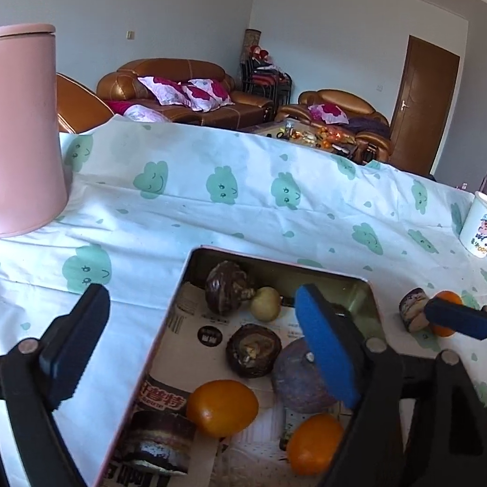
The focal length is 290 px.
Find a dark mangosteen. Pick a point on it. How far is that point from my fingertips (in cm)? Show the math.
Where the fingertips would meet: pixel (201, 286), depth: about 13.1 cm
Dark mangosteen: pixel (226, 295), depth: about 19.8 cm
Forward = object depth - fingertip depth = 19.8 - 13.1 = 6.7 cm
Right of the fingertips: about 1.8 cm
Down from the fingertips: about 2.4 cm
Distance = sqrt(forward^2 + right^2 + down^2) = sqrt(6.7^2 + 1.8^2 + 2.4^2) = 7.3 cm
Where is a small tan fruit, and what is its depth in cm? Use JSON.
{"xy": [266, 304], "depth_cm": 20.1}
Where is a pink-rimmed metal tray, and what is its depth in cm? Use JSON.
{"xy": [278, 267], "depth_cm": 21.1}
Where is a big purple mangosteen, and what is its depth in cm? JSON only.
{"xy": [303, 379], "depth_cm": 13.1}
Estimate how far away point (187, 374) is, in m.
0.163
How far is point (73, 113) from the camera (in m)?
1.021
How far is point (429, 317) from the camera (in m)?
0.134
